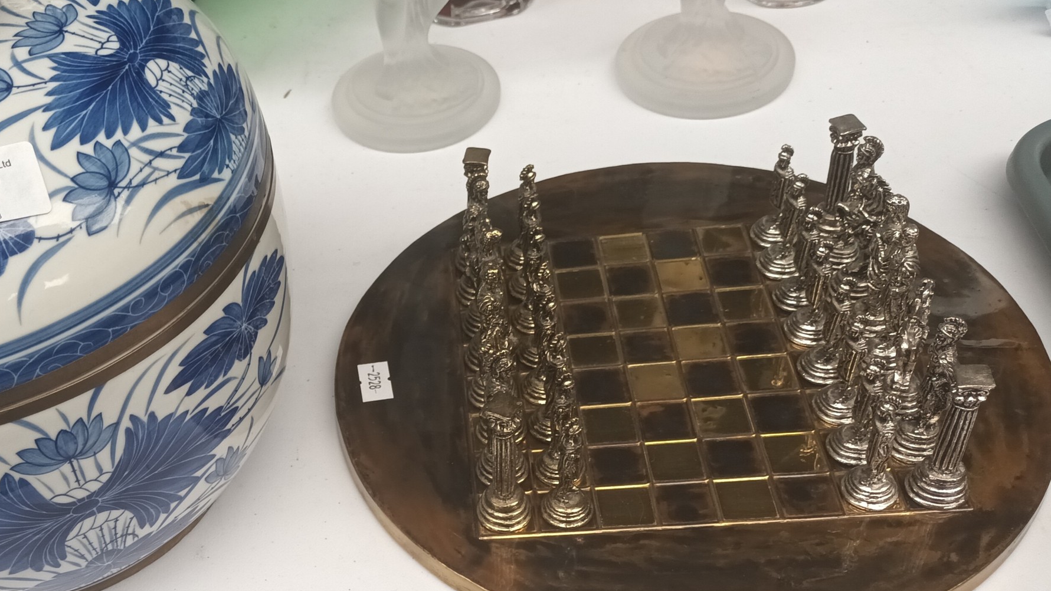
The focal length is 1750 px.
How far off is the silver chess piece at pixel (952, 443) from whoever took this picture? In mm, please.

673 mm

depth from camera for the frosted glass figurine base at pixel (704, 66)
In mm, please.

923 mm

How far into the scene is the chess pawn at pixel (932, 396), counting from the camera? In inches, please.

27.5 in

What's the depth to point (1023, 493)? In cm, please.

68.6 cm

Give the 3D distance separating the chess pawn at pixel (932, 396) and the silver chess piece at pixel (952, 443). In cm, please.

3.0 cm

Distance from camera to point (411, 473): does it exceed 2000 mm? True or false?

False

